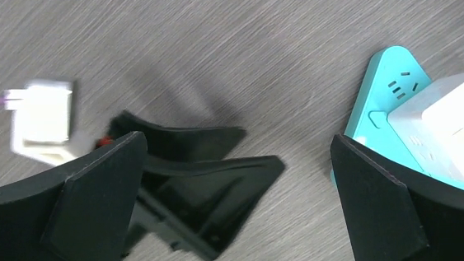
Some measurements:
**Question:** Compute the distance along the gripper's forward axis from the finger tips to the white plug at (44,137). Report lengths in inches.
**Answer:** The white plug at (44,137) is 1.1 inches ahead.

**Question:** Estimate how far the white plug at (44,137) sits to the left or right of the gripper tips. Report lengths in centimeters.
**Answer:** Maybe 11.9 centimeters left.

